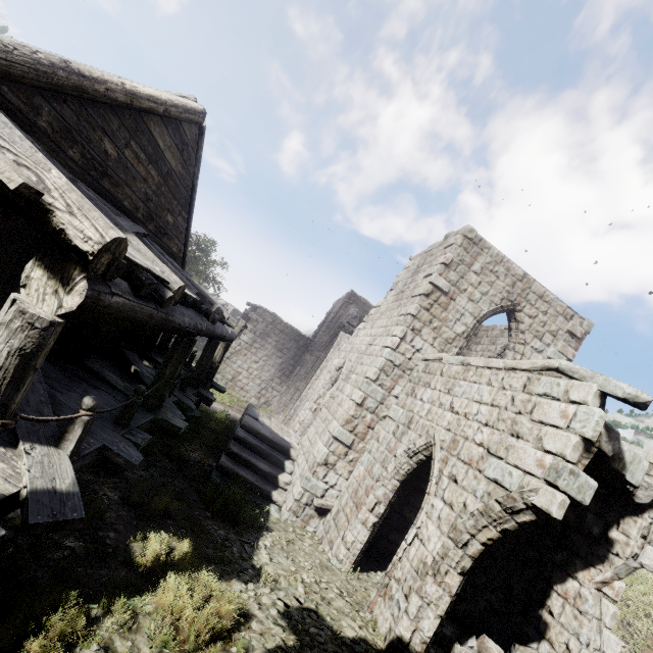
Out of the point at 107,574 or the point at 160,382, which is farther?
the point at 160,382

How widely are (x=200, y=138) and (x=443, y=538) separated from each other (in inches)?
386

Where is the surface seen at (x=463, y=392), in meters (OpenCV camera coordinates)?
(3.21, 1.54, 7.64)

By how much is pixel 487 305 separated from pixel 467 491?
705 cm

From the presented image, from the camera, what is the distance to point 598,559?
6328 mm

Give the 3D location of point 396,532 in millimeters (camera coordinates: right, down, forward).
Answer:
(2174, 6395, 10156)

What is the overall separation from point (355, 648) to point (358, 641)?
0.32 meters

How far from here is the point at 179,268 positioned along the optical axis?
291 inches

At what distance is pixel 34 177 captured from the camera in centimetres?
286

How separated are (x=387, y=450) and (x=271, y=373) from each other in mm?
15828

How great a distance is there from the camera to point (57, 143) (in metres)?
4.84

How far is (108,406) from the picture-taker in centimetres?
609

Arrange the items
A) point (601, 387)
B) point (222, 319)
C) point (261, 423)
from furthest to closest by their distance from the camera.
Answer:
point (261, 423) > point (222, 319) > point (601, 387)

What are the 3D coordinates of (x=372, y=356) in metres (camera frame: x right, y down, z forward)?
(1.61, 1.05, 11.34)

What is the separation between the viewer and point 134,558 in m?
4.50

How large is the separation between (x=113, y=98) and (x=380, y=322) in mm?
10340

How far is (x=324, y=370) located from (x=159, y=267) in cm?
1255

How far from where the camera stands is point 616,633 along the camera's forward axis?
10094 mm

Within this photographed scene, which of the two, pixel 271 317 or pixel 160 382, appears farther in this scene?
pixel 271 317

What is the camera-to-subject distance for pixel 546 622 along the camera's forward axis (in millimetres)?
6434

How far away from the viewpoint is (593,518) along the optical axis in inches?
265

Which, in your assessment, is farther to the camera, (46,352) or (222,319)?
(222,319)

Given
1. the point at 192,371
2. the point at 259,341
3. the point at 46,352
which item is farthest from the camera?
the point at 259,341
